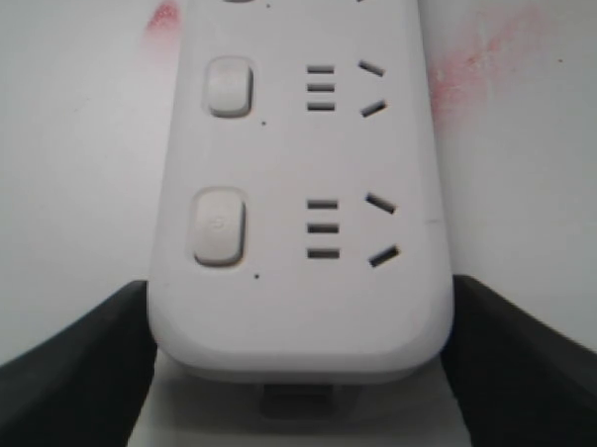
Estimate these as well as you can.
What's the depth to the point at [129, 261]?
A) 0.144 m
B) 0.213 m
A
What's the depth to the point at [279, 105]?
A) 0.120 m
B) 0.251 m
A
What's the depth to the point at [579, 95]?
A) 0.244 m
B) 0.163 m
B
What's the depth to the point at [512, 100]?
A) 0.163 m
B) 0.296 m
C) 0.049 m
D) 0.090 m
A
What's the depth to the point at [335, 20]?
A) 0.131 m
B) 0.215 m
A
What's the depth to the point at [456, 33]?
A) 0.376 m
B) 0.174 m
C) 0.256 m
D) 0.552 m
B
